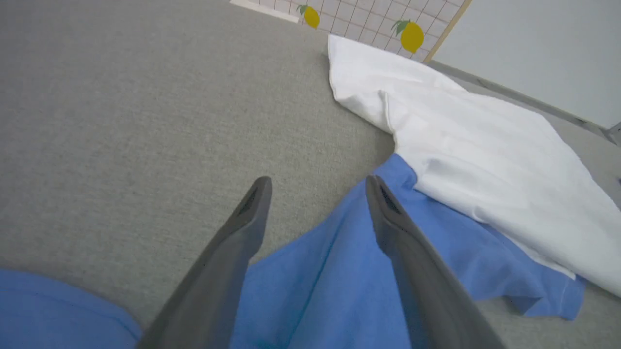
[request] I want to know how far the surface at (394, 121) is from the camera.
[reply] 22.9 centimetres from the camera.
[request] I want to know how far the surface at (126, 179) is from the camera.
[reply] 15.9 centimetres from the camera.
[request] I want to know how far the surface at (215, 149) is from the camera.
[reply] 18.3 centimetres from the camera.
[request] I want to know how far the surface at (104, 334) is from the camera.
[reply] 11.2 centimetres from the camera.
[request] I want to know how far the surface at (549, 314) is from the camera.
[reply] 17.7 centimetres from the camera.
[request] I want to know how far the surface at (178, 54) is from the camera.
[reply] 23.9 centimetres from the camera.
